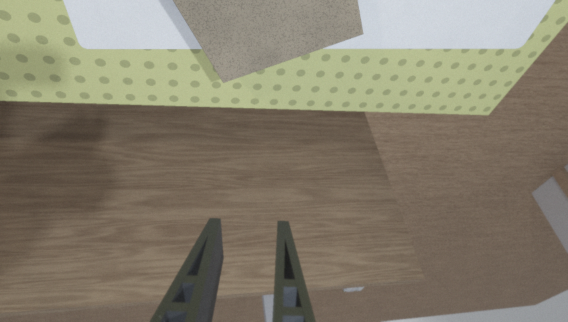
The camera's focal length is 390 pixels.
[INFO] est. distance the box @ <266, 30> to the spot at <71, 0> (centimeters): 18.9
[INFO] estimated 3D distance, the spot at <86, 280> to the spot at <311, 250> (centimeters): 41.5
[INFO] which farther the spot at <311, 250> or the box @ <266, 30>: spot at <311, 250>
